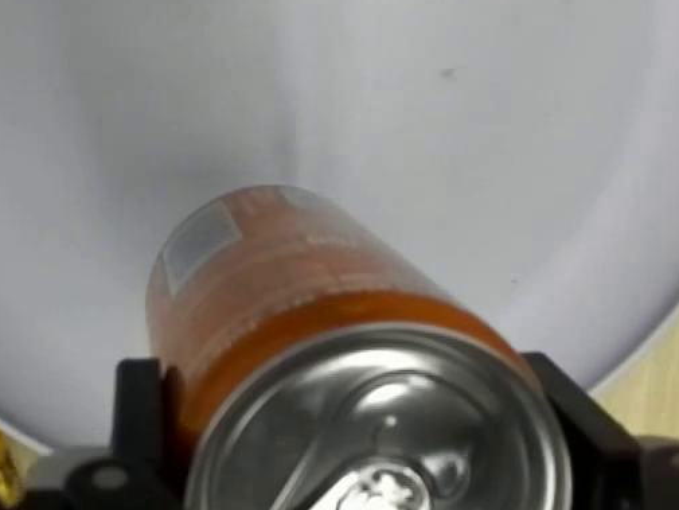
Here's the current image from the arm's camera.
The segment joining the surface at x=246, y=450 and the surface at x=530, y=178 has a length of one hundred eighty-one millimetres.
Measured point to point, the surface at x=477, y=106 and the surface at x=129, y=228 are one hundred three millimetres apart.
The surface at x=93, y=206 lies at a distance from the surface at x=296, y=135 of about sixty-one millimetres.
